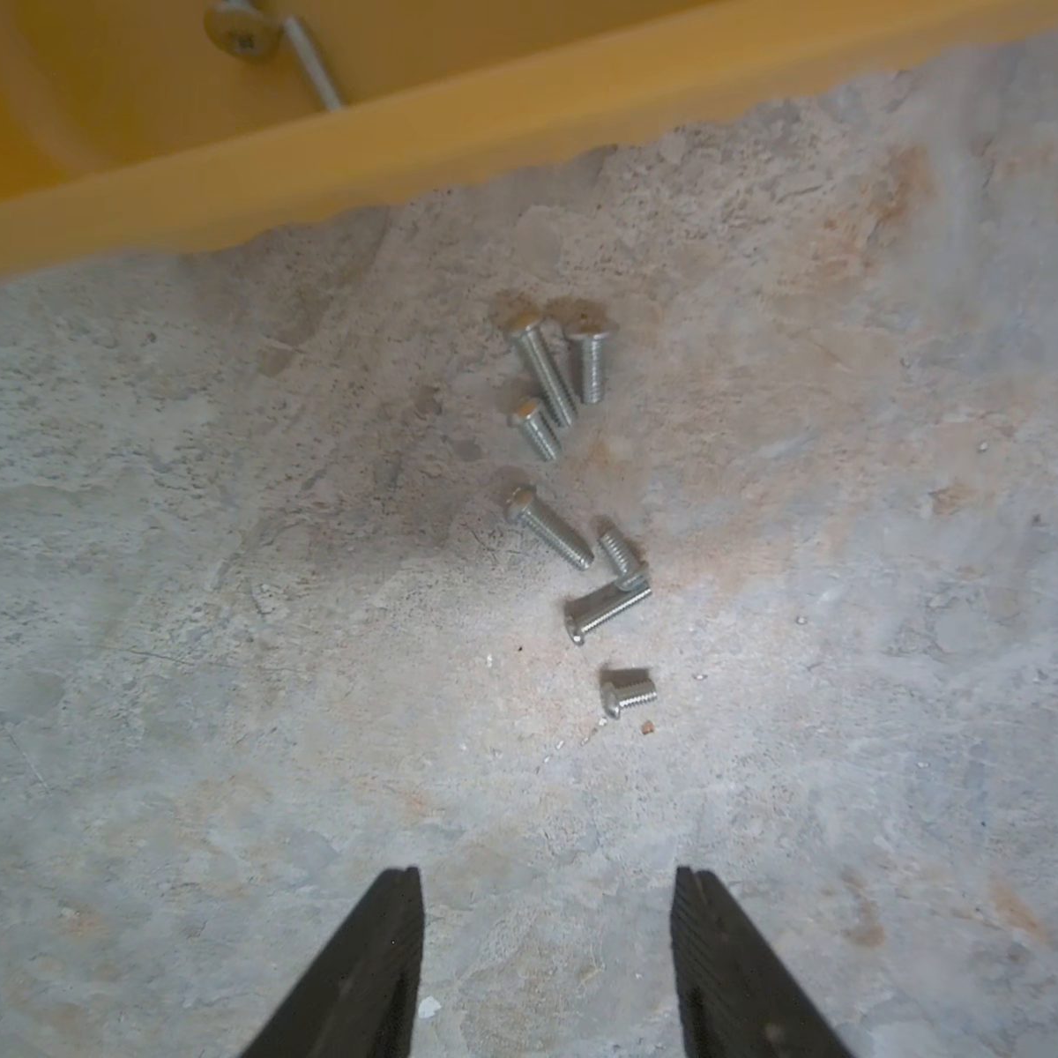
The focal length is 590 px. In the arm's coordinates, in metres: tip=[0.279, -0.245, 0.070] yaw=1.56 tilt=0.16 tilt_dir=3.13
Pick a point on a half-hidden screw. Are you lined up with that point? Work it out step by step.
Half-hidden screw: at (530, 420)
Where the gripper would land: (558, 689)
Offset right in the picture ≈ -0.005 m
Offset up in the picture ≈ 0.063 m
Picture right, in the arm's axes = (cos(yaw), sin(yaw)) = (cos(1.56), sin(1.56)) = (0.011, 1.000)
Picture up, in the arm's axes = (-sin(yaw), cos(yaw)) = (-1.000, 0.011)
Move = offset right · picture right + offset up · picture up = -0.005 · (0.011, 1.000) + 0.063 · (-1.000, 0.011) = (-0.063, -0.004) m
Target = tip + move = (0.279, -0.245) + (-0.063, -0.004) = (0.216, -0.249) m
Distance to move = √((-0.063)² + (-0.004)²) = 0.063 m
Lined up (within 0.02 m)? 0.063 ≥ 0.02, so no
